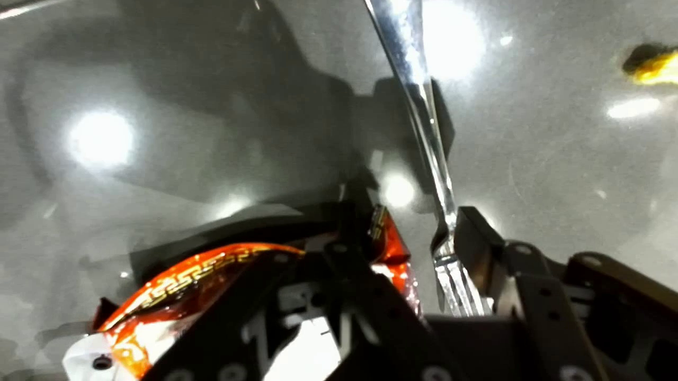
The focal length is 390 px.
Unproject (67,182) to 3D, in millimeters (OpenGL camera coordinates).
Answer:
(-115, 4, -163)

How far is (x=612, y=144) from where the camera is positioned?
0.183 m

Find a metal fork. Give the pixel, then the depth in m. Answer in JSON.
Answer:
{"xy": [424, 116], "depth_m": 0.163}

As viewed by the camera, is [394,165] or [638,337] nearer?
[638,337]

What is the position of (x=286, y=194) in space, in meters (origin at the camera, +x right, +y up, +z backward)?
(-0.025, -0.002, -0.178)

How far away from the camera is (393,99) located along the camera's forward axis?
15.9 centimetres

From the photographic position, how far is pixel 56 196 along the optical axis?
0.547ft

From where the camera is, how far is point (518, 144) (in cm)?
17.7

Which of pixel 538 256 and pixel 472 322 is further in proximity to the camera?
pixel 538 256

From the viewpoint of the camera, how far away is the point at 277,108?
155 millimetres

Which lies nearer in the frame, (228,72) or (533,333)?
(533,333)

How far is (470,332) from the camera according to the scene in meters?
0.092

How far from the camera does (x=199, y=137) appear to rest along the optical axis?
159 millimetres

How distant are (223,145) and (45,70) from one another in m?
0.065

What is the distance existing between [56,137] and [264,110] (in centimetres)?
8.2

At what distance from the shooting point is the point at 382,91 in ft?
0.513

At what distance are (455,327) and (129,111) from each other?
0.453ft

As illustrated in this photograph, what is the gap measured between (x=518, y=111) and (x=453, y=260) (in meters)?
0.082
